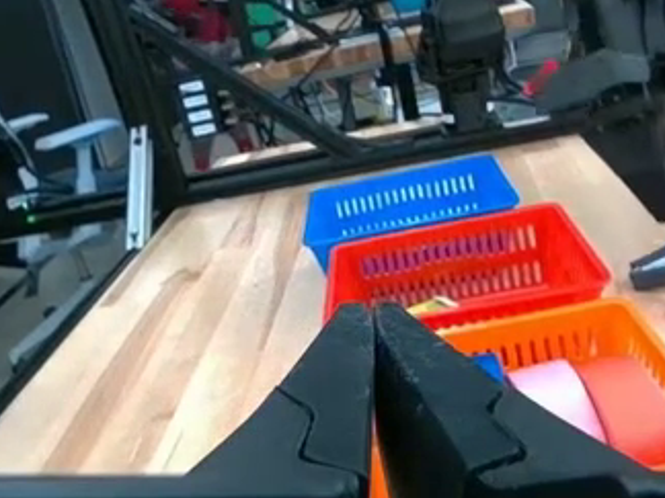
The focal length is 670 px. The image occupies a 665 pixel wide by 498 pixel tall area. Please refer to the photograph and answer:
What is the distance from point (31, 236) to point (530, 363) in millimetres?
740

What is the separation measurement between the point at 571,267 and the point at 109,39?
0.574m

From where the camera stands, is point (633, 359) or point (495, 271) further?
point (495, 271)

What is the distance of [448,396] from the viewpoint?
74 mm

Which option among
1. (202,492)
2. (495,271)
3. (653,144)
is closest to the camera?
(202,492)

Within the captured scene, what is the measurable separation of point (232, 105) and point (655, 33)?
1.851 feet

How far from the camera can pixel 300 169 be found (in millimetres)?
787

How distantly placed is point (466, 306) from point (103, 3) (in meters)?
0.576

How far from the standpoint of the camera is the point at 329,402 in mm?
71

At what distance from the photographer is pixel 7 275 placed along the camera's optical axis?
3441 millimetres

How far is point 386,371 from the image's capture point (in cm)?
8.9

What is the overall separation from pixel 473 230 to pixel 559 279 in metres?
0.061

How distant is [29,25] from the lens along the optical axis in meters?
3.412

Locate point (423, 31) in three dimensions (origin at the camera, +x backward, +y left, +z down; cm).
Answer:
(-70.9, -9.7, -23.2)

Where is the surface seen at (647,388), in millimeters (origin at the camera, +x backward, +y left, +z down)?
(-265, -123, 55)

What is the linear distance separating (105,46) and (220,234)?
0.848 ft

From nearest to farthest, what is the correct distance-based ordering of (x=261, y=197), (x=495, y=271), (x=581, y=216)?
(x=495, y=271)
(x=581, y=216)
(x=261, y=197)

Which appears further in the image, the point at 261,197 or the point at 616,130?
the point at 261,197

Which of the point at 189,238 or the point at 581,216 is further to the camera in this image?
the point at 189,238

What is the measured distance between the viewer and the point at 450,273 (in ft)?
1.452

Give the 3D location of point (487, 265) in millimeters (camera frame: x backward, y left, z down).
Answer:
(-440, -101, 11)

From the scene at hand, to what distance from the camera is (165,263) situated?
2.164 ft

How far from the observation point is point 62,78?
11.417 ft
